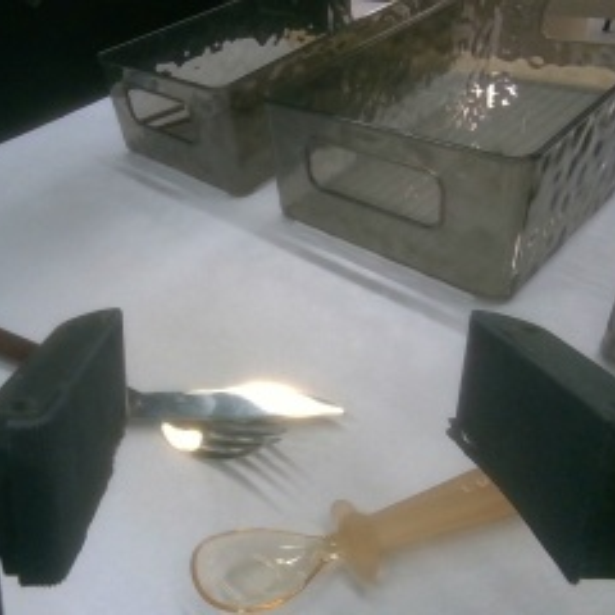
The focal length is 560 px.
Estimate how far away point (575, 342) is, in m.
0.240
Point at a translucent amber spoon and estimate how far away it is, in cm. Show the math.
Position in the image: (257, 567)
Opposite edges: (340, 500), (362, 577)
Size in pixels = √((362 − 340)² + (577 − 500)²) = 80 px
Physical size ≈ 2.7 cm
Depth = focal length × physical size / size in pixels = 560 × 2.7 / 80 = 18.9 cm
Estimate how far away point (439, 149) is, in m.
0.235
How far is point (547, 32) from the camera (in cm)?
41.6
